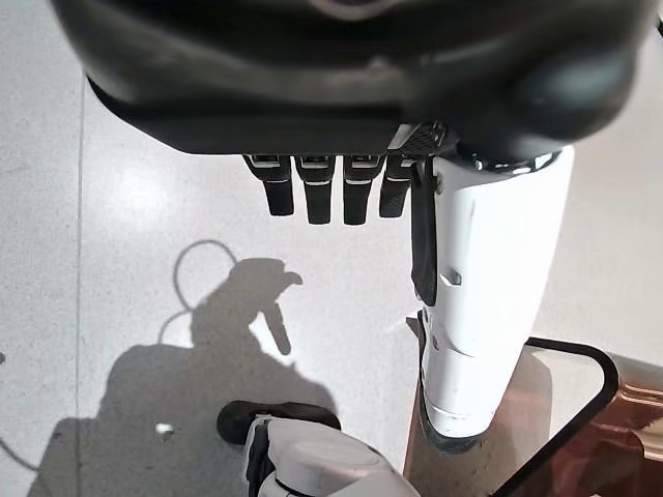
[INFO] pixel x=169, y=237 depth (from camera): 55.3 cm
[INFO] depth to pixel x=156, y=361: 50.2 cm
[INFO] deeper object, pixel x=522, y=396 vs pixel x=125, y=299: Pixel x=522, y=396
[INFO] pixel x=253, y=301 depth: 56.6 cm
[INFO] spatial distance pixel x=397, y=396 to pixel x=253, y=301: 30.3 cm
[INFO] pixel x=397, y=396 distance from lens: 59.7 cm
[INFO] viewer distance to pixel x=13, y=282: 47.7 cm
